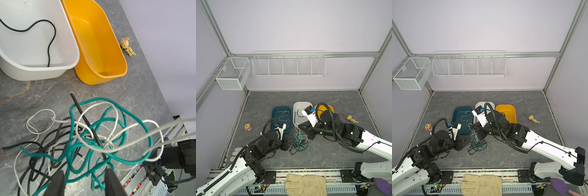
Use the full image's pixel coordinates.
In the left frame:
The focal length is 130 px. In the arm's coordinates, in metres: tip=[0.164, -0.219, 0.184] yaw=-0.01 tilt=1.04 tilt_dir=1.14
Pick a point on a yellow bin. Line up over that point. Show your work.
Yellow bin: pixel (95, 76)
Going straight down, the gripper lands at: (22, 174)
Gap right in the image ~ 0.116 m
Gap up in the image ~ 0.193 m
Image right, in the arm's axes = (cos(yaw), sin(yaw)) = (cos(-0.01), sin(-0.01)) = (1.000, -0.010)
Image up, in the arm's axes = (-sin(yaw), cos(yaw)) = (0.010, 1.000)
Move = gap right * image right + gap up * image up = 0.116 * (1.000, -0.010) + 0.193 * (0.010, 1.000) = (0.118, 0.192) m
New position = tip + move = (0.164, -0.219) + (0.118, 0.192) = (0.282, -0.027) m
Distance to move = sqrt(0.118**2 + 0.192**2) = 0.225 m
Lined up before the move (within 0.02 m)? 0.225 >= 0.02, so no
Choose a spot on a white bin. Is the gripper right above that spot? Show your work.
White bin: pixel (33, 72)
Going straight down, the gripper lands at: (22, 174)
Gap right in the image ~ -0.021 m (measured parallel to the ground, though from here the point appears right of the landing spot)
Gap up in the image ~ 0.147 m
Image right, in the arm's axes = (cos(yaw), sin(yaw)) = (cos(-0.01), sin(-0.01)) = (1.000, -0.010)
Image up, in the arm's axes = (-sin(yaw), cos(yaw)) = (0.010, 1.000)
Move = gap right * image right + gap up * image up = -0.021 * (1.000, -0.010) + 0.147 * (0.010, 1.000) = (-0.020, 0.147) m
New position = tip + move = (0.164, -0.219) + (-0.020, 0.147) = (0.144, -0.072) m
Distance to move = sqrt((-0.020)**2 + 0.147**2) = 0.148 m
Lined up (within 0.02 m)? 0.148 >= 0.02, so no
